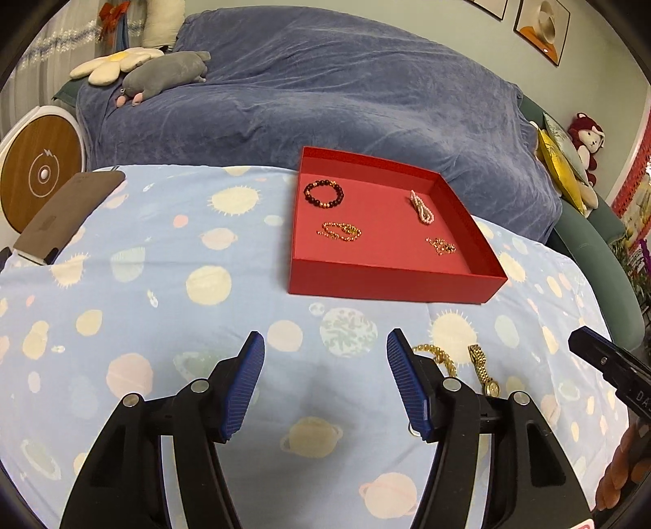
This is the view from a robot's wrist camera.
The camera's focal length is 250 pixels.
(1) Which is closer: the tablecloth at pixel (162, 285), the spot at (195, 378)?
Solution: the spot at (195, 378)
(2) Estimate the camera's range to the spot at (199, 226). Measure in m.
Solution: ~0.263 meters
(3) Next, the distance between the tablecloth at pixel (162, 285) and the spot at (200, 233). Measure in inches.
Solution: ~3.0 inches
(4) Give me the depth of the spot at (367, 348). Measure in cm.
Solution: ~21.1 centimeters
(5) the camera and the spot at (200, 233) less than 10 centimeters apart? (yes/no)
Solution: no
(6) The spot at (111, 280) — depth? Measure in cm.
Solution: ~19.1 centimeters
